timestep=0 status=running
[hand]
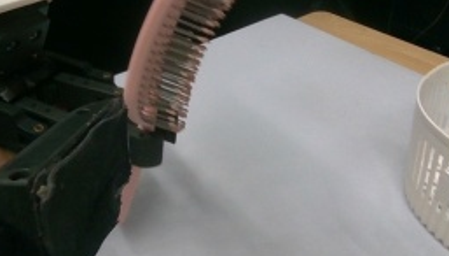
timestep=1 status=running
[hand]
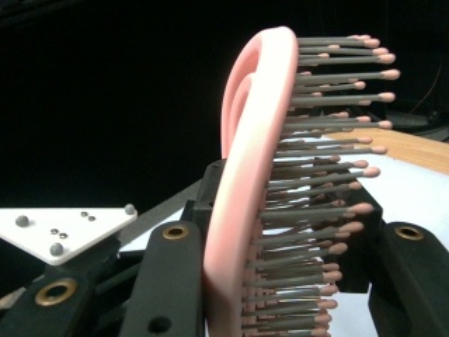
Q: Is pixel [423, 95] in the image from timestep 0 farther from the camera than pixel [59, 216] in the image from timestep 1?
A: Yes
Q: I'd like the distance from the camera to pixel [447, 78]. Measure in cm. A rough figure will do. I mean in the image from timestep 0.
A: 30 cm
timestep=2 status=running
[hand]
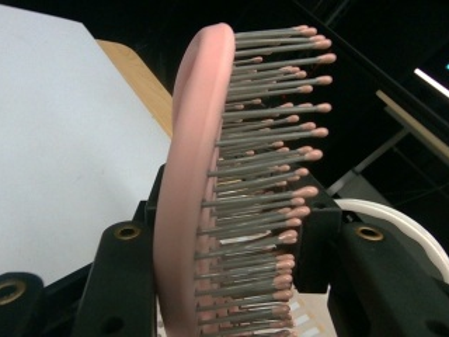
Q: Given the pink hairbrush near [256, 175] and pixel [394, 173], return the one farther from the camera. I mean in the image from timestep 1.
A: Pixel [394, 173]
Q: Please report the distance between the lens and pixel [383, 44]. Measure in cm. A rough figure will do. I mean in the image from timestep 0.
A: 57 cm
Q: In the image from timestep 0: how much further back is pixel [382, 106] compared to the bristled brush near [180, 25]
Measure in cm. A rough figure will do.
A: 24 cm
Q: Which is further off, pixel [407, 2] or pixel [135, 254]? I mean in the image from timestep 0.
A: Pixel [407, 2]
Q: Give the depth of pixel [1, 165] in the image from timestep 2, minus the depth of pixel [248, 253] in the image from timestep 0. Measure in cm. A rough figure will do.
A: -9 cm
